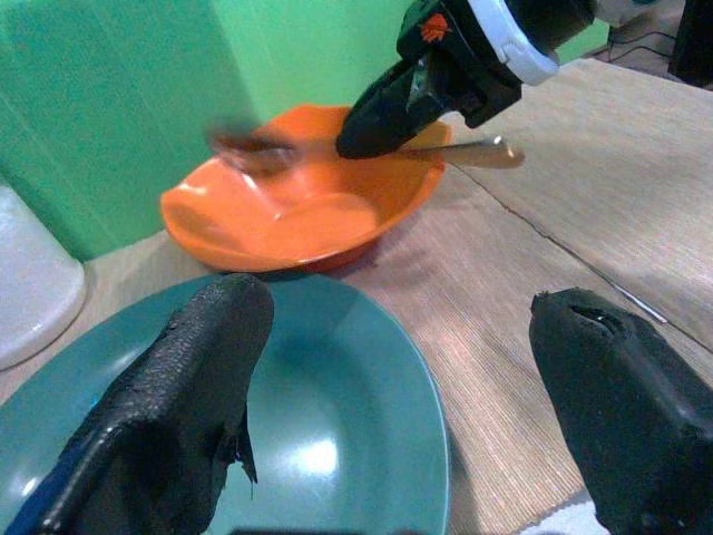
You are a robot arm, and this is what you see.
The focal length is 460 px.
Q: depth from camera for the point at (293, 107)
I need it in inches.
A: 14.5 inches
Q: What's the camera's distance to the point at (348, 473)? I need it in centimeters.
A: 19.7 centimeters
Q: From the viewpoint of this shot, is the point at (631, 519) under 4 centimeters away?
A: no
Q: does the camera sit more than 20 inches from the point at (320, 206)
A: no
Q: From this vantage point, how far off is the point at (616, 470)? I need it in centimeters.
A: 7.1 centimeters
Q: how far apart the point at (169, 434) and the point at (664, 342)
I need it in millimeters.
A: 77 millimeters
